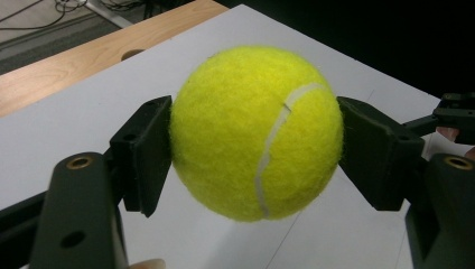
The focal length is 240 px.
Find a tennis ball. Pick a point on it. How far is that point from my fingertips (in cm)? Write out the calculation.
Where the fingertips would meet: at (248, 123), depth ≈ 10.8 cm
Tennis ball: at (255, 124), depth ≈ 6.3 cm
Forward = object depth - fingertip depth = 6.3 - 10.8 = -4.5 cm
Right of the fingertips ≈ 0.0 cm
Down from the fingertips ≈ 0.2 cm
Straight-line distance = √(forward² + right² + down²) = √((-4.5)² + 0.0² + 0.2²) = 4.5 cm
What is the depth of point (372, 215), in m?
0.244
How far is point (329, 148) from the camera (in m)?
0.073
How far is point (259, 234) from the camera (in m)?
0.216
